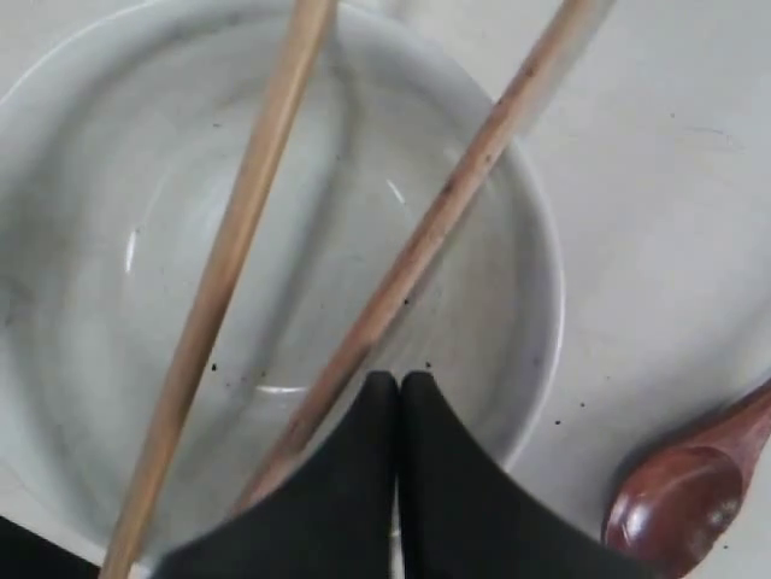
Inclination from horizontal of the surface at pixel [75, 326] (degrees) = 64°
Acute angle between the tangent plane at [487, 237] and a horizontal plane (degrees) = 69°
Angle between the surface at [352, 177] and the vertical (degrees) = 84°
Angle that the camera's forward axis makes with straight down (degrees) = 13°
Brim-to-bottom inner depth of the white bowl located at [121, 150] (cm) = 4.8 cm
